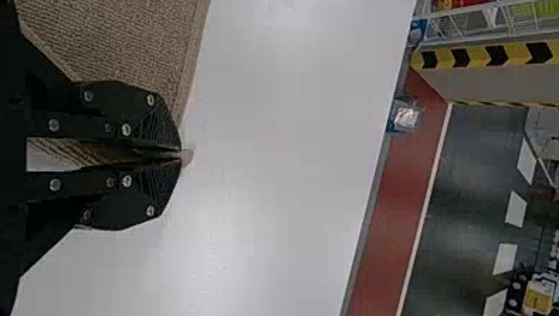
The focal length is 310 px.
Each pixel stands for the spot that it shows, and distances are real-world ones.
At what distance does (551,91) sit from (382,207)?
50.08 inches

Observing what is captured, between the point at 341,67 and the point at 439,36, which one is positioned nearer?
the point at 341,67

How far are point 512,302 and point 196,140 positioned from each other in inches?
344.26

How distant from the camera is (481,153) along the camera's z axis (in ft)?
11.98

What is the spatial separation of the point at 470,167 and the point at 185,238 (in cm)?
389.9

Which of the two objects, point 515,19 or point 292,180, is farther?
point 515,19

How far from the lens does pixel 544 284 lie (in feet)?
21.52

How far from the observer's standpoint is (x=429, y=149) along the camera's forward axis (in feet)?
8.27

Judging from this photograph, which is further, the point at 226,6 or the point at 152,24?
the point at 226,6

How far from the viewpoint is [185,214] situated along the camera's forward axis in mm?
235

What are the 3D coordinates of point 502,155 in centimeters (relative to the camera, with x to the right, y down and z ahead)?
(328.1, -4.2, 443.7)

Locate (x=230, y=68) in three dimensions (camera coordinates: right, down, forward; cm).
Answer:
(-3.9, -7.1, 24.3)

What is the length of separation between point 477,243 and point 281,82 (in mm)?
4960

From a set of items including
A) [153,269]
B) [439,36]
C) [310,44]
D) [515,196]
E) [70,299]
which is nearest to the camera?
[70,299]

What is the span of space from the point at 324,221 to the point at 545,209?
1151.9cm

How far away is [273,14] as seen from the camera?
0.26 metres

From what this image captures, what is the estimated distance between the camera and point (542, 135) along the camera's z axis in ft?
18.53

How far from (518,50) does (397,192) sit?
3.698 ft

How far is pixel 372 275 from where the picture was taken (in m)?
2.17

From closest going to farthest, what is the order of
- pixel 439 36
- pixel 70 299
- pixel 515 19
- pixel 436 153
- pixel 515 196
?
pixel 70 299 → pixel 515 19 → pixel 439 36 → pixel 436 153 → pixel 515 196

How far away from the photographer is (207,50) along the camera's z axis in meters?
0.23

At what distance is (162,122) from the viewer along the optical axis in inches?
7.50

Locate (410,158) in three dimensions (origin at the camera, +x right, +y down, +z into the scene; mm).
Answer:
(989, 0, 2303)
